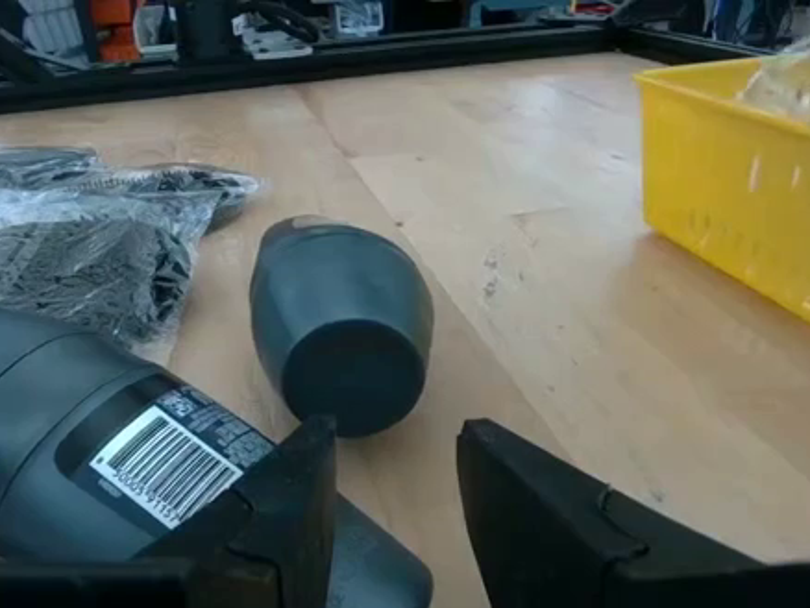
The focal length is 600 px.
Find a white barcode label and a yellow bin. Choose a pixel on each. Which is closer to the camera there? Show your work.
White barcode label: pixel (158, 462), depth ≈ 10.4 cm
Yellow bin: pixel (790, 200), depth ≈ 16.2 cm
Depths: 10.4 < 16.2
Answer: white barcode label
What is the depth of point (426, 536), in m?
0.13
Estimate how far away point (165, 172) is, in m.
0.27
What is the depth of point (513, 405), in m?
0.16
